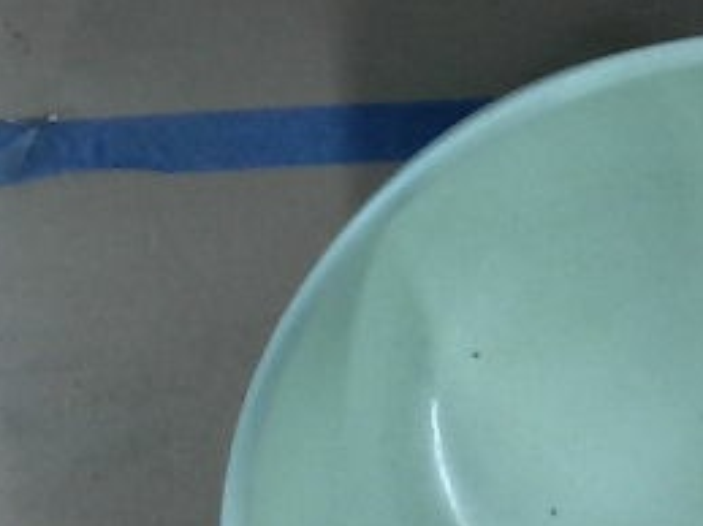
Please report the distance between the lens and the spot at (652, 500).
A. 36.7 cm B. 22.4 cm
B
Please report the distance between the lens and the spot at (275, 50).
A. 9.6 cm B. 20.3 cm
B
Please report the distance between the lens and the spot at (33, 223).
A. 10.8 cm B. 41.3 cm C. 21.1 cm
C
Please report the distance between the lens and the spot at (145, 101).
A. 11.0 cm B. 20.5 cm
B
